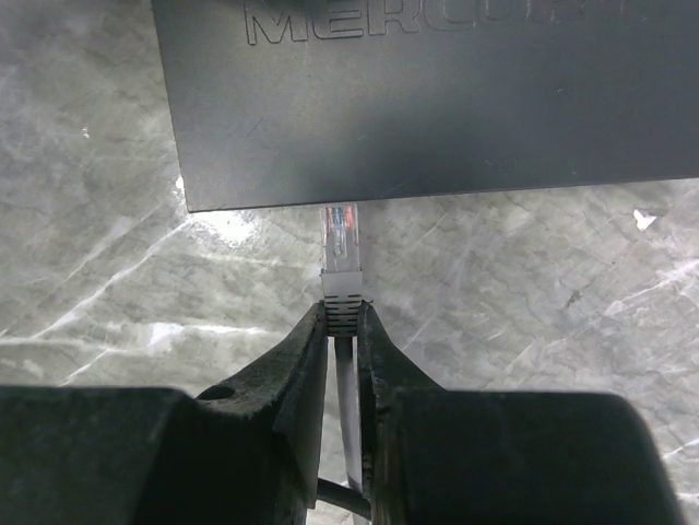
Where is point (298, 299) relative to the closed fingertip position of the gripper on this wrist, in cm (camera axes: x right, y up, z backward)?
(-1.7, 0.4, -1.3)

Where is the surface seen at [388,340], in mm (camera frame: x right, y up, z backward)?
(7, -20, -106)

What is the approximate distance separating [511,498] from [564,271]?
5.78 inches

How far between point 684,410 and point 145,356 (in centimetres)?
22.2

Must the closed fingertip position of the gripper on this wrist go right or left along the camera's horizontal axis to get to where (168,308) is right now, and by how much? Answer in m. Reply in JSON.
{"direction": "left", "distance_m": 0.067}

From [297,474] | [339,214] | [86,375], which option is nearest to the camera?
[297,474]

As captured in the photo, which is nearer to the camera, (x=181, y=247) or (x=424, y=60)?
(x=424, y=60)

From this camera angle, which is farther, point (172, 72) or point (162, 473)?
point (172, 72)

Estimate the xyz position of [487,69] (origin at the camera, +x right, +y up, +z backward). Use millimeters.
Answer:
(34, 51, -113)

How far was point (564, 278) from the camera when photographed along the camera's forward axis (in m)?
0.16

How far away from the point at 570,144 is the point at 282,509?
0.372ft

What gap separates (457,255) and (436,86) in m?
0.06

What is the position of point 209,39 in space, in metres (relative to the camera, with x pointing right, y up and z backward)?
(-0.040, 0.059, -0.114)

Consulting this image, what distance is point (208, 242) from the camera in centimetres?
15.6

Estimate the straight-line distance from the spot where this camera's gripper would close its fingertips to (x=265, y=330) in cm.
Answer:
3.6

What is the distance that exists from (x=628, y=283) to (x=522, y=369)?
0.168ft

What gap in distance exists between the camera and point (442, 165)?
12.1 cm

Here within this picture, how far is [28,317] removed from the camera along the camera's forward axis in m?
0.17

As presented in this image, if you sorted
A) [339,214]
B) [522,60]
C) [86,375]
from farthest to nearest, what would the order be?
[86,375] → [339,214] → [522,60]

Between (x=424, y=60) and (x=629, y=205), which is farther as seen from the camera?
(x=629, y=205)

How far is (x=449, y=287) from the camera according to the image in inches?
6.35

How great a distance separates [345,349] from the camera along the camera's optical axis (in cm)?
14.3

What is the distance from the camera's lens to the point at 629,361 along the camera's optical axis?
6.71 inches

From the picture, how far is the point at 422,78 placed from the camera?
114mm

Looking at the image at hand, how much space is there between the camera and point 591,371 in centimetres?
17.2

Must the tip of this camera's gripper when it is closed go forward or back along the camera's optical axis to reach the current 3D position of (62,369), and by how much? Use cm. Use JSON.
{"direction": "forward", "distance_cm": 2.2}

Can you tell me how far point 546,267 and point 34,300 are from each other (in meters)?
0.19
